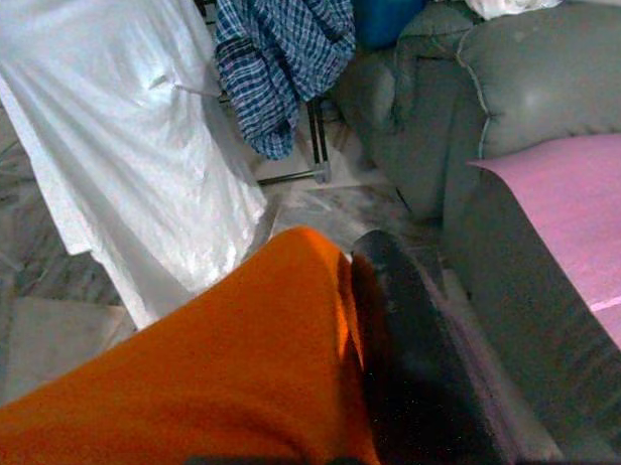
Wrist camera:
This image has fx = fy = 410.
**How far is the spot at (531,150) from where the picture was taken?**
Estimated at 23.6 in.

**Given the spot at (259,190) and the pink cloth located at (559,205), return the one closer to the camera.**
Pretty sure it's the pink cloth located at (559,205).

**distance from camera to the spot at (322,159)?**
Approximately 49.0 in.

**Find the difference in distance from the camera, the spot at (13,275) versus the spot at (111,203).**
About 14.5 in further away.

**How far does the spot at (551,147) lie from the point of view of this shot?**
Approximately 23.3 in.

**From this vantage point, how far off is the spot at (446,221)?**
Its depth is about 36.1 in.

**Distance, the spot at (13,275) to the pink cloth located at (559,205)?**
49.9 in or so.

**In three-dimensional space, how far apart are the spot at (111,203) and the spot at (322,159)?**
26.3 in

